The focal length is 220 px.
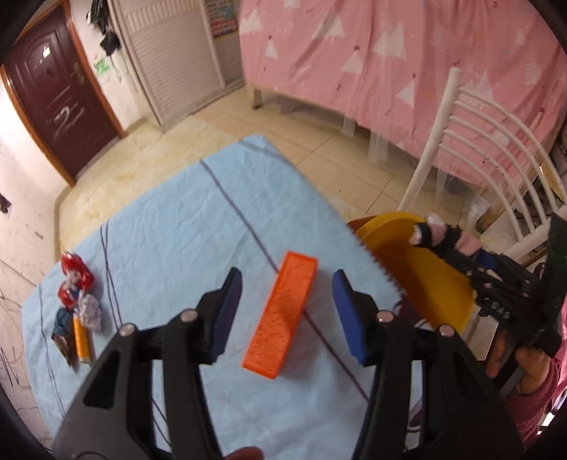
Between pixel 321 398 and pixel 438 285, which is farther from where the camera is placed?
pixel 438 285

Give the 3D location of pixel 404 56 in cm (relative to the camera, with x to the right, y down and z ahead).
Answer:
(57.2, -81.0, 70.3)

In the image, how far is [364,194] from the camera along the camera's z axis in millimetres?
1145

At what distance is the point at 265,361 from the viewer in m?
0.12

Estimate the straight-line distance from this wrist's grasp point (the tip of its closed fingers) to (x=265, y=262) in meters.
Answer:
0.05

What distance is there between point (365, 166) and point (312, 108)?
2.212 feet

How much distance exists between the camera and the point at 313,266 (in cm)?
15.2

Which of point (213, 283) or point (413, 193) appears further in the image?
point (413, 193)

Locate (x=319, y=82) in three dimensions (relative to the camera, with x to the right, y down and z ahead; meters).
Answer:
(0.196, -0.855, 1.112)

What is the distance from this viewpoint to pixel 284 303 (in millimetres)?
138

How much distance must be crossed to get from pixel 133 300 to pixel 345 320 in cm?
19.4

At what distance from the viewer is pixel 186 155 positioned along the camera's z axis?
145.2cm

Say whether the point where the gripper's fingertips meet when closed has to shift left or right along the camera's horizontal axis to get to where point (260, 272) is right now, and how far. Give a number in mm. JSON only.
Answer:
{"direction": "left", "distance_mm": 21}

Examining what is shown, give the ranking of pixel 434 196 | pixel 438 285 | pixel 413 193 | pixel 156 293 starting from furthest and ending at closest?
pixel 434 196 > pixel 413 193 > pixel 438 285 > pixel 156 293

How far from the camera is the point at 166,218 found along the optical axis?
0.691 feet

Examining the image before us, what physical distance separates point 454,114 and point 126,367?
21.70 inches

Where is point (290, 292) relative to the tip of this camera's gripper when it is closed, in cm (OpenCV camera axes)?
(0.3, 1.1, 1.1)

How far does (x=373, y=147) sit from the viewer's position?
1.15 meters

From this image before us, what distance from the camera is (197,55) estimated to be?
141.4 centimetres

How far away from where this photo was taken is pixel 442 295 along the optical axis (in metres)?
0.32

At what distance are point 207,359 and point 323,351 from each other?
0.339 ft

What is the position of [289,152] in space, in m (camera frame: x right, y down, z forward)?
(0.017, -0.457, 1.357)

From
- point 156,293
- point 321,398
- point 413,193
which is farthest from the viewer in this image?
point 413,193

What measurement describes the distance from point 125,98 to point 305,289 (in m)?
2.62

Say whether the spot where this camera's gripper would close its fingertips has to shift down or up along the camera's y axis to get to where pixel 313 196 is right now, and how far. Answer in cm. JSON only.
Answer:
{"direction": "up", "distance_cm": 6.1}

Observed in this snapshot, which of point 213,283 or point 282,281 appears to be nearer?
point 282,281

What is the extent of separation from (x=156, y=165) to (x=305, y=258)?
1.72 meters
